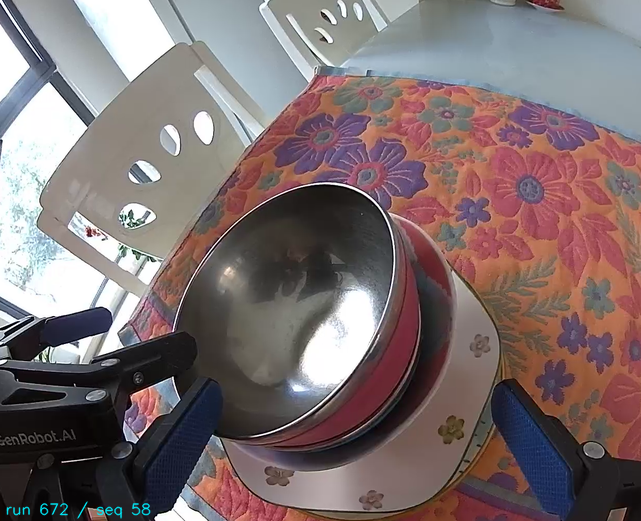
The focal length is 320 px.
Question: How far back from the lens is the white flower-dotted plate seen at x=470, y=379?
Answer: 16.0 centimeters

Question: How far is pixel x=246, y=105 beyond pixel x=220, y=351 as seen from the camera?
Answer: 33.4 centimeters

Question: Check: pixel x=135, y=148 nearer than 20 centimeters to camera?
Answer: No

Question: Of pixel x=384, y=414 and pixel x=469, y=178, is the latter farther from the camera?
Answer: Yes

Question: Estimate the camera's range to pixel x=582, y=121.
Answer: 28.2 centimeters

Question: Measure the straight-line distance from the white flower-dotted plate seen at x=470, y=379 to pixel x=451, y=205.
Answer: 16.8 centimeters

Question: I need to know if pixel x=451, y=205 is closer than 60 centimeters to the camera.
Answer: Yes

